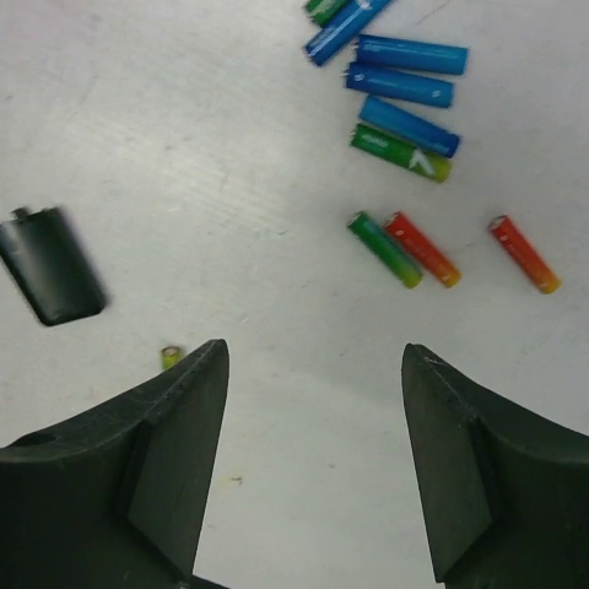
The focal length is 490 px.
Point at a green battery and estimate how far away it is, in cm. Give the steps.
Location: (369, 140)
Opposite edges: (353, 133), (449, 173)
Span in pixels = √((449 − 353)² + (173 − 133)²) = 104 px
Real span ≈ 4.3 cm
Distance = focal length × real span / span in pixels = 490 × 4.3 / 104 = 20.3 cm
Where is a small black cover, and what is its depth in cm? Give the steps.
Location: (37, 246)
Opposite edges: (16, 210), (83, 317)
Span in pixels = √((83 − 16)² + (317 − 210)²) = 126 px
Real span ≈ 6.0 cm
Distance = focal length × real span / span in pixels = 490 × 6.0 / 126 = 23.3 cm
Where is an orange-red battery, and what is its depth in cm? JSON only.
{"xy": [503, 230], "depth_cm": 21.1}
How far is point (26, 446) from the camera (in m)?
0.069
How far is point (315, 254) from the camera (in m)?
0.231
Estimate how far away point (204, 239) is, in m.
0.231
